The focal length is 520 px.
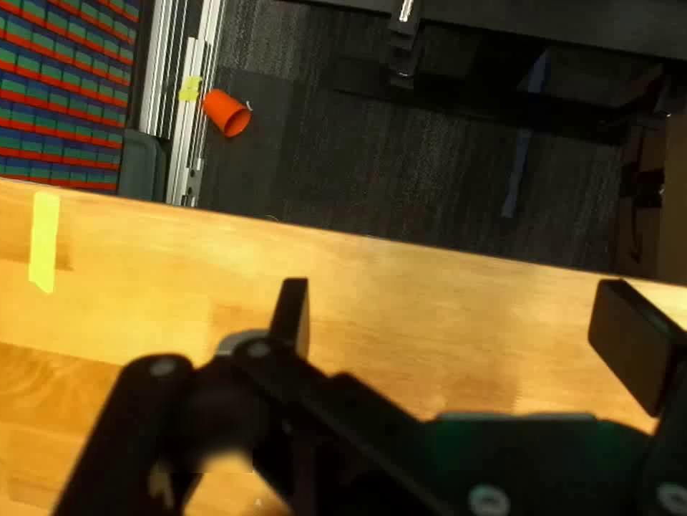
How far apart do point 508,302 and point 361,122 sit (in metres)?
0.871

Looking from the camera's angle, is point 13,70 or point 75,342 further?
point 13,70

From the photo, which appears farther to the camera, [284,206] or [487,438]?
[284,206]

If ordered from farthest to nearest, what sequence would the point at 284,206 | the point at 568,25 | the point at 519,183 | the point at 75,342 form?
the point at 284,206 > the point at 519,183 > the point at 568,25 > the point at 75,342

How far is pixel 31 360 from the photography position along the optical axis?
0.499 m

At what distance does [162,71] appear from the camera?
121.5 cm

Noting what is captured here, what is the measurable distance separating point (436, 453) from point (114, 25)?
123.3 cm

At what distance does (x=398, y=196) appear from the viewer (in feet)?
4.004

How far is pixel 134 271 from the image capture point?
47.6 cm

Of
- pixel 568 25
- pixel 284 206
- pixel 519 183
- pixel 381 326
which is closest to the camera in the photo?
pixel 381 326

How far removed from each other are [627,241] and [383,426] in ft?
3.891

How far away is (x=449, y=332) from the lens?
1.427 ft

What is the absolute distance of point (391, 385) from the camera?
1.460 ft

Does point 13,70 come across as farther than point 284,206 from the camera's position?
No

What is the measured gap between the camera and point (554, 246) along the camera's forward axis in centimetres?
117.9

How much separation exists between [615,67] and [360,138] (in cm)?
57.5

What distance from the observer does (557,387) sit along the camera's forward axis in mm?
423

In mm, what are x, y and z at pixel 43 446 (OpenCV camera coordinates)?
(-283, 178, 505)

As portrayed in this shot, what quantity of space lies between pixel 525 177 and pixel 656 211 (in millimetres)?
277

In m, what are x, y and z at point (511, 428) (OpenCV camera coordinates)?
(0.030, 0.030, 0.092)

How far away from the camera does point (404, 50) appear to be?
27.60 inches

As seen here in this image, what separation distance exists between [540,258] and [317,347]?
87.5 cm

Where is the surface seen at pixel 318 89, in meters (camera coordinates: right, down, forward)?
(-0.057, -0.393, 1.229)
